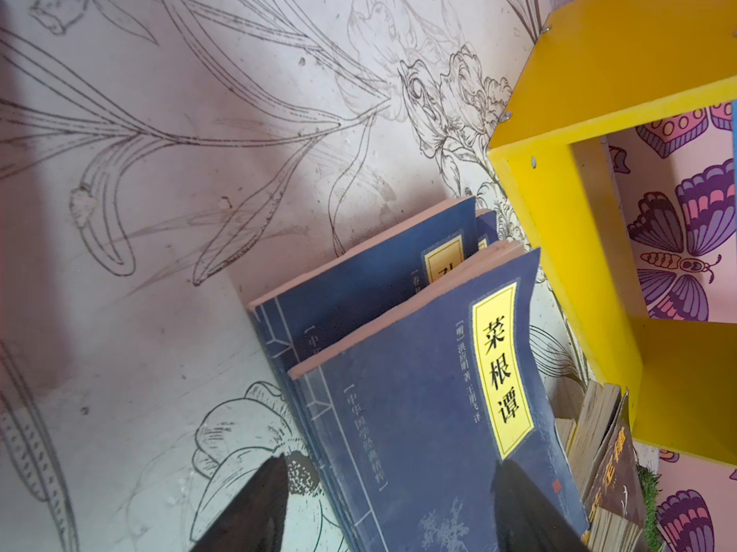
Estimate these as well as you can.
(1) Which sits in front relative to the camera, the surface at (405, 546) or the surface at (352, 343)? Use a full sentence.
Solution: For the surface at (405, 546) versus the surface at (352, 343), closer to the camera is the surface at (352, 343).
(2) Using depth, how far is the surface at (627, 461) from the surface at (352, 343)? I need it in millimeters. Use a full sentence.
Solution: A string stretched from the surface at (627, 461) to the surface at (352, 343) would measure 350 mm.
(3) Estimate the distance between the camera and the surface at (196, 157). I need it in millimeters. Use a full sentence.
Solution: The distance between the lens and the surface at (196, 157) is 131 mm.
(4) camera distance: the surface at (29, 198) less than the surface at (326, 88)? Return a boolean.
Solution: true
(5) So how far away from us is the surface at (627, 461) in this picture? I need it in millimeters. Use a full sentence.
Solution: In camera coordinates, the surface at (627, 461) has a depth of 327 mm.
(6) Give me the range from the camera to the surface at (632, 495). I need it in millimeters. Use a full sentence.
Solution: Seen from the camera, the surface at (632, 495) lies at a depth of 348 mm.
(7) The surface at (405, 546) and the surface at (326, 88): distance? I need it in millimeters. Use a full sentence.
Solution: The direct distance between the surface at (405, 546) and the surface at (326, 88) works out to 201 mm.
